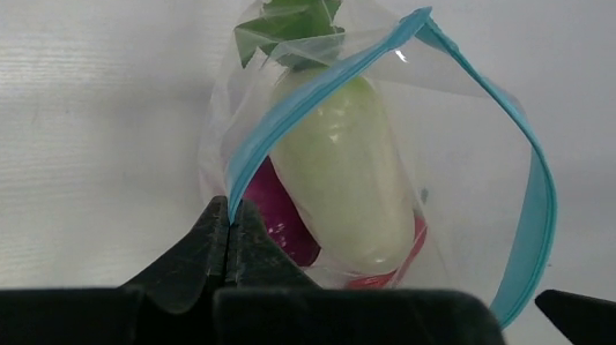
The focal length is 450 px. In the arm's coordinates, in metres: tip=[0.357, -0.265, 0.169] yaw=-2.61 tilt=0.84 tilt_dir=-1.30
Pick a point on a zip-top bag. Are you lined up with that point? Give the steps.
Zip-top bag: pixel (422, 150)
Where the gripper would land if lowered vertically: (177, 163)
Gap right in the picture ≈ 0.188 m
Gap up in the picture ≈ 0.003 m
Picture right, in the arm's axes = (cos(yaw), sin(yaw)) = (cos(-2.61), sin(-2.61)) = (-0.862, -0.507)
Picture up, in the arm's axes = (-sin(yaw), cos(yaw)) = (0.507, -0.862)
Move = gap right · picture right + gap up · picture up = 0.188 · (-0.862, -0.507) + 0.003 · (0.507, -0.862) = (-0.161, -0.098) m
Target = tip + move = (0.357, -0.265) + (-0.161, -0.098) = (0.196, -0.363) m
Length of the move = √((-0.161)² + (-0.098)²) = 0.188 m
Lined up (within 0.02 m)? 0.188 ≥ 0.02, so no
